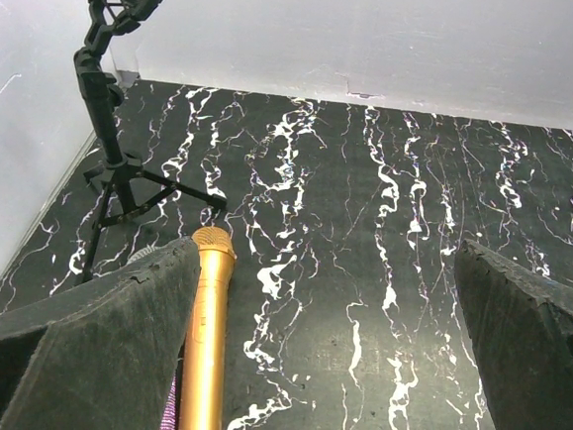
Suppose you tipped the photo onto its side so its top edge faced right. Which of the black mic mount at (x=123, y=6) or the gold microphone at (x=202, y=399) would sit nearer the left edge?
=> the gold microphone
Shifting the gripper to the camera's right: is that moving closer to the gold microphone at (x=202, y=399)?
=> no
